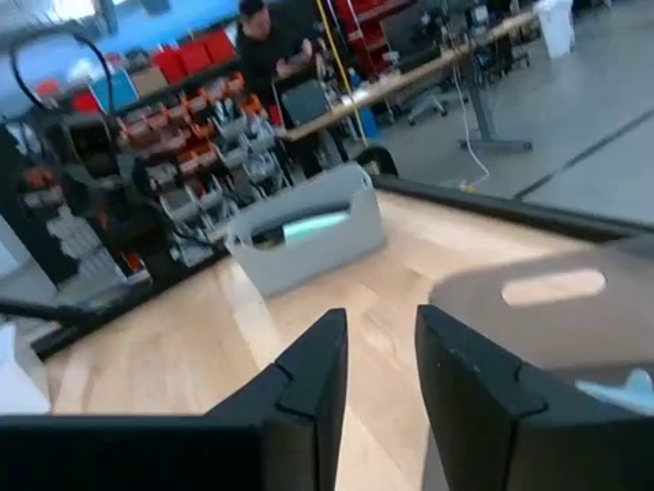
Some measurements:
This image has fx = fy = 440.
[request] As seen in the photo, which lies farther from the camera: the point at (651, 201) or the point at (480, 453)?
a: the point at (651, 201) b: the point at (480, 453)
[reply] a: the point at (651, 201)
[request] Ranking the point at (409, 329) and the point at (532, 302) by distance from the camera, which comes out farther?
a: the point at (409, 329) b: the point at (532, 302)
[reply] a: the point at (409, 329)
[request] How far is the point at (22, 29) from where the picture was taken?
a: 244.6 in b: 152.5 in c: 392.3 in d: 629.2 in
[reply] b: 152.5 in
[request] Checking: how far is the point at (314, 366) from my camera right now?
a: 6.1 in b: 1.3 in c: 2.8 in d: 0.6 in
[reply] c: 2.8 in
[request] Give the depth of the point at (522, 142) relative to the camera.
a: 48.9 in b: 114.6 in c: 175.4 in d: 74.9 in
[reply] b: 114.6 in
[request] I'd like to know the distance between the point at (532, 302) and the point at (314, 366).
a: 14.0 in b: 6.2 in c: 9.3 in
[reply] c: 9.3 in
